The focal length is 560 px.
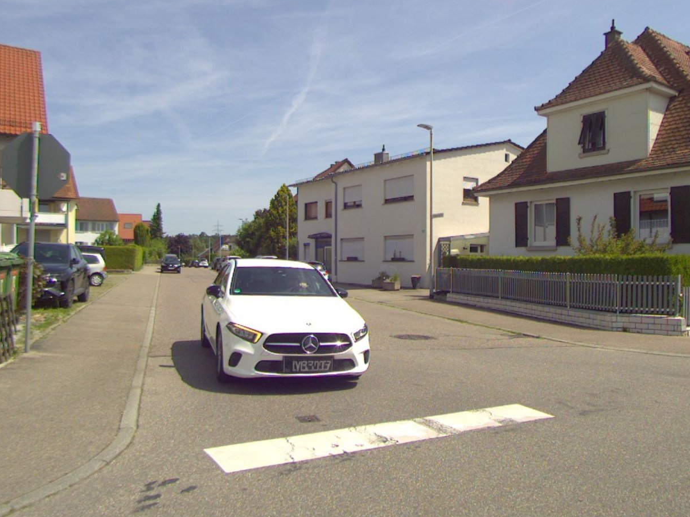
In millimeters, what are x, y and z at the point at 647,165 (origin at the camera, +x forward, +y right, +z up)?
(17281, 9282, 2748)

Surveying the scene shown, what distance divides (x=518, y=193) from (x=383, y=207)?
9346mm

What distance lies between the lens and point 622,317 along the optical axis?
1262cm

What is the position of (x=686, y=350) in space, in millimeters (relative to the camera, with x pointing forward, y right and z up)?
(9791, 5911, -1521)

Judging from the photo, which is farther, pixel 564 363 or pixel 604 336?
pixel 604 336

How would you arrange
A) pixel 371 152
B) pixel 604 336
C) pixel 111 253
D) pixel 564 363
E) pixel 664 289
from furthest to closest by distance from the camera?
1. pixel 111 253
2. pixel 371 152
3. pixel 664 289
4. pixel 604 336
5. pixel 564 363

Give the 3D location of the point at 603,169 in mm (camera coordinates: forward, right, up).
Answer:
(18375, 8449, 2812)

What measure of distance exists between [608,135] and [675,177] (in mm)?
2699

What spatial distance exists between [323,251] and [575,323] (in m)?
27.7

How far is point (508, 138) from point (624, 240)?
54.1ft

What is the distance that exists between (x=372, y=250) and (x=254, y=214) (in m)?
33.8

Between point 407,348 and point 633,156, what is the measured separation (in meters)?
13.1

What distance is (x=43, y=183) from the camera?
309 inches

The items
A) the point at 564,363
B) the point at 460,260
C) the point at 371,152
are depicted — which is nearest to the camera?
the point at 564,363

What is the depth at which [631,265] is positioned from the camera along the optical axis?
13048mm

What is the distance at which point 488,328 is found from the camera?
12.6 m

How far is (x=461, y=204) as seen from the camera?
28.8 metres

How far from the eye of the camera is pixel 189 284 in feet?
89.1

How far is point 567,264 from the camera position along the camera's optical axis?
14.9 metres

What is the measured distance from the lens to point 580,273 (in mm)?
13864

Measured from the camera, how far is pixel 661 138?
58.4ft

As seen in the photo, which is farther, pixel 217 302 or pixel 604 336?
pixel 604 336

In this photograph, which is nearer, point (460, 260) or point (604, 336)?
point (604, 336)
